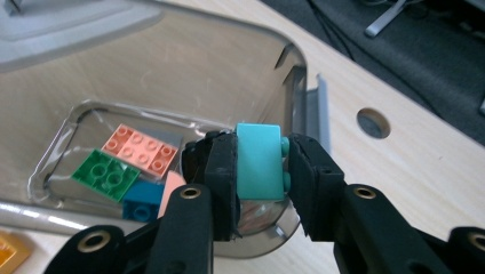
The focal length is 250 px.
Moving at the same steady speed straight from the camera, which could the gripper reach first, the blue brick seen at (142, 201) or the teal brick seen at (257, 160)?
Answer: The teal brick.
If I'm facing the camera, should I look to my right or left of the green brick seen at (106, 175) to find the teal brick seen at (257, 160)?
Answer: Left.
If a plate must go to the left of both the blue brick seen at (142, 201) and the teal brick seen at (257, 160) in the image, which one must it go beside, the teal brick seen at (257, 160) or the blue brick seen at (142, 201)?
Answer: The blue brick.
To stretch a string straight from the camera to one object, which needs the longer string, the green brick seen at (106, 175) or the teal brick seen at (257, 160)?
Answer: The green brick.
